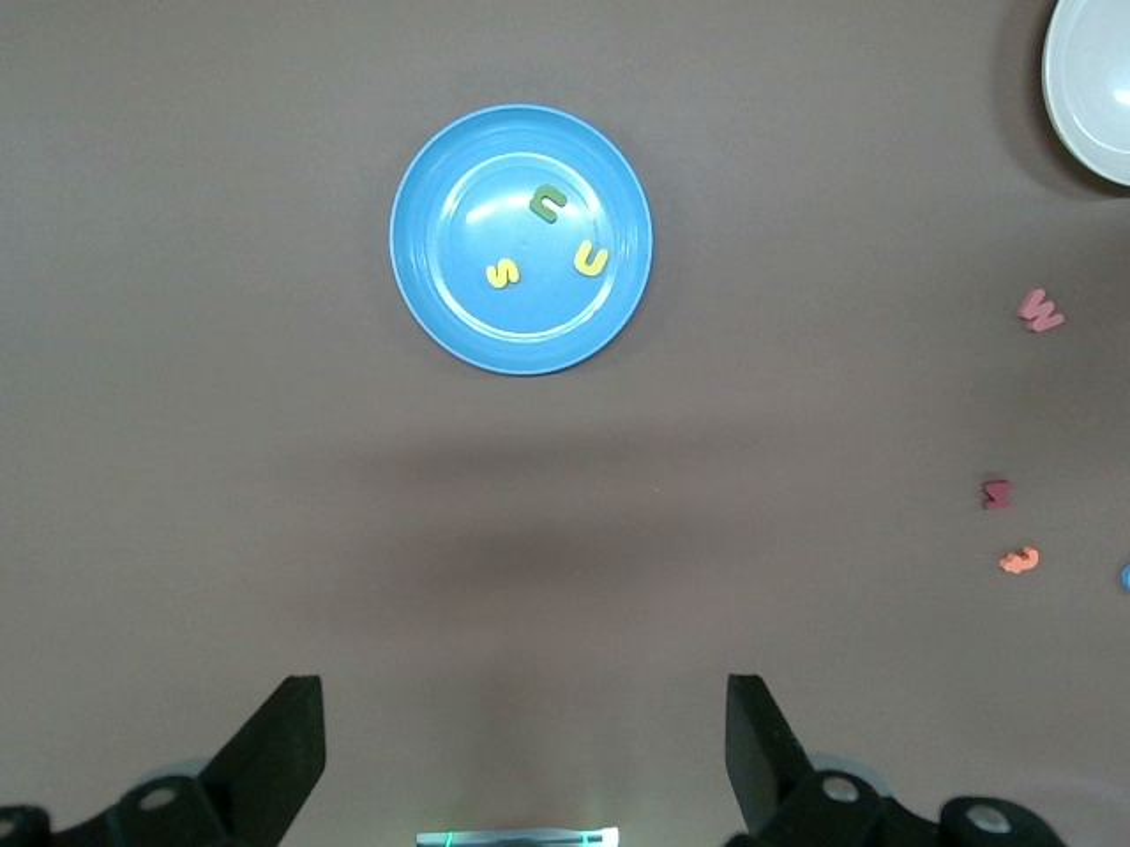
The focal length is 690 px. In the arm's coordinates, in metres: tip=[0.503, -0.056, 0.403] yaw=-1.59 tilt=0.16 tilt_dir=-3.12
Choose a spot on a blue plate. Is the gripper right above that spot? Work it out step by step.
Blue plate: pixel (519, 230)
Where the gripper would land: (553, 385)
Offset right in the image ~ -0.022 m
Offset up in the image ~ 0.123 m
Image right, in the arm's axes = (cos(yaw), sin(yaw)) = (cos(-1.59), sin(-1.59)) = (-0.019, -1.000)
Image up, in the arm's axes = (-sin(yaw), cos(yaw)) = (1.000, -0.019)
Move = offset right * image right + offset up * image up = -0.022 * (-0.019, -1.000) + 0.123 * (1.000, -0.019) = (0.123, 0.020) m
Goal = tip + move = (0.503, -0.056) + (0.123, 0.020) = (0.626, -0.036) m
Distance to move = sqrt(0.123**2 + 0.020**2) = 0.125 m
Lined up (within 0.02 m)? 0.125 >= 0.02, so no
